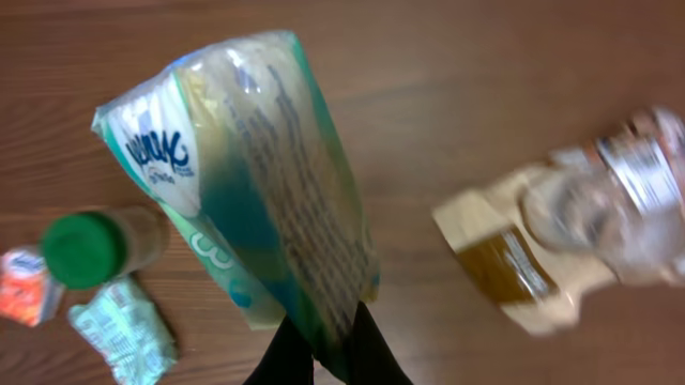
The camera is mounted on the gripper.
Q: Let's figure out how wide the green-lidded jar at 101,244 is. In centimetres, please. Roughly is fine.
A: Roughly 6 cm.
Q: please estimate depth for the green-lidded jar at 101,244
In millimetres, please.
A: Around 289 mm.
